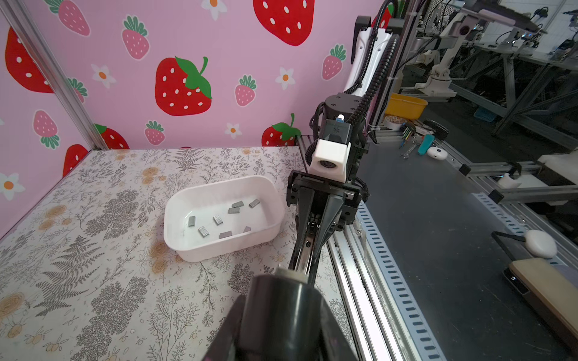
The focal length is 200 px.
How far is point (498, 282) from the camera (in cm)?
41.2
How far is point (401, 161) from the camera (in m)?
0.698
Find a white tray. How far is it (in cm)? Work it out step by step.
Location: (205, 201)
Edge pixels: (213, 183), (232, 251)
Size in pixels = sqrt((232 - 213)^2 + (251 - 183)^2) = 71 px
True size ≈ 16.8 cm
Depth = focal length * true size / size in pixels = 200 * 16.8 / 71 = 47.3 cm
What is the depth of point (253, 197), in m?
0.544
